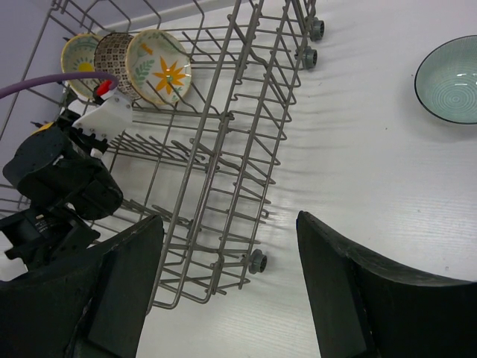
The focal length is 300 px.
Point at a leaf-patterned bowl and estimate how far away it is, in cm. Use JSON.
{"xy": [158, 61], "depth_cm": 52.9}
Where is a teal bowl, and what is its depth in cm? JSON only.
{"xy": [446, 76], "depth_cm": 37.5}
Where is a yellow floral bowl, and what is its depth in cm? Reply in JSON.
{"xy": [78, 50], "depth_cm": 55.2}
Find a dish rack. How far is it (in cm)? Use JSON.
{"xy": [166, 175], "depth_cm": 52.1}
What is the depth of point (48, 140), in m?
0.299
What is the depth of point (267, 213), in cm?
45.3
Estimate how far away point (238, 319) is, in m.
0.439
